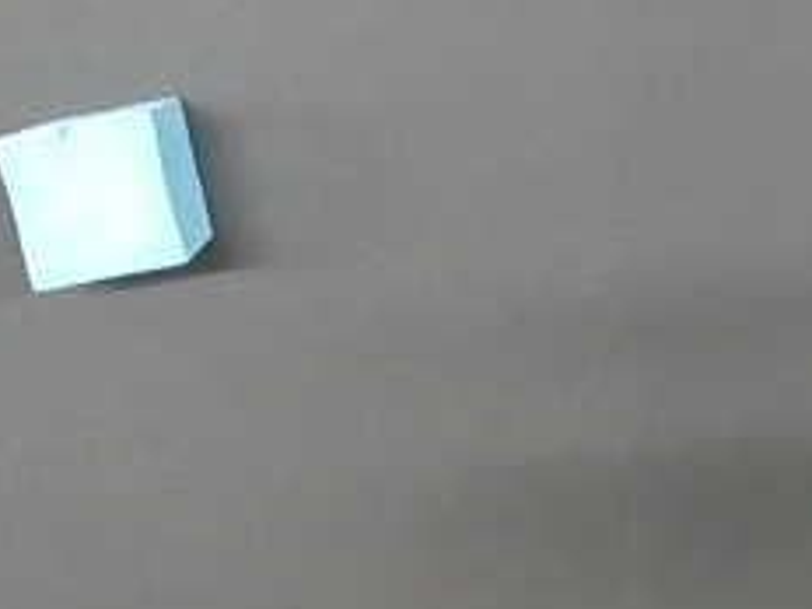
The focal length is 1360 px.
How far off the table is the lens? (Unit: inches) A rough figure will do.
It's 22 inches up.
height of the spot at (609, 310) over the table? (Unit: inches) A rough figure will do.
It's 0 inches up.
